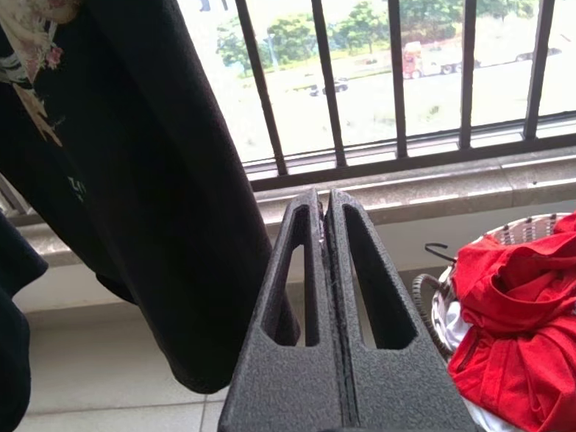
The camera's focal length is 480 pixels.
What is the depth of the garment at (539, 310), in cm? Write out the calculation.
True size: about 24.4 cm
Endpoints: (530, 242), (555, 431)
Size in pixels = sqrt((555 - 530)^2 + (431 - 242)^2) = 191 px
Depth = focal length * true size / size in pixels = 480 * 24.4 / 191 = 61.3 cm
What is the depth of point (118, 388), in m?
1.138
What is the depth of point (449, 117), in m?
0.991
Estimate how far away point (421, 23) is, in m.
0.863
